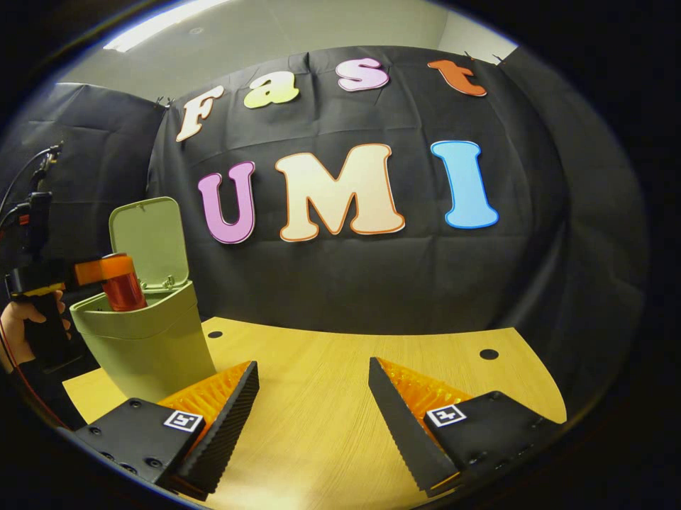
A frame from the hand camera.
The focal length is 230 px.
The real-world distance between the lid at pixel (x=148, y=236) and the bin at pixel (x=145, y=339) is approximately 0.267 metres.
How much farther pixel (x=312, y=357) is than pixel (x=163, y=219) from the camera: 0.191 metres.
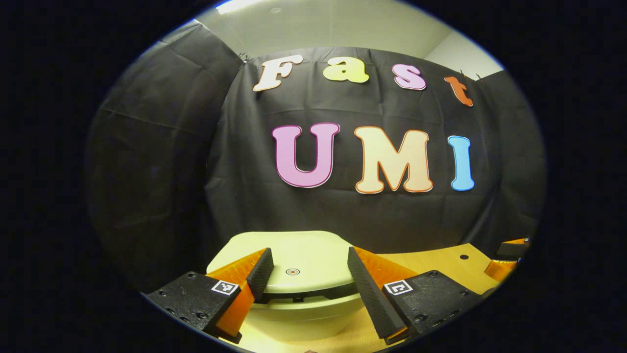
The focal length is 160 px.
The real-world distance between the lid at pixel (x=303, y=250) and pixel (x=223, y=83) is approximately 0.934 metres.
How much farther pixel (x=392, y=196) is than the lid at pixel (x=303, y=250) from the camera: 0.373 metres.
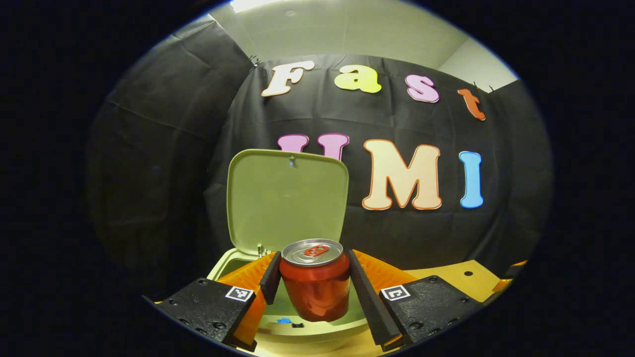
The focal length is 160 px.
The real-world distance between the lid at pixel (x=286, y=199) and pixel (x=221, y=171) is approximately 0.613 metres.
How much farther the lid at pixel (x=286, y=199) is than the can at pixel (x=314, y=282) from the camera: 0.133 metres.
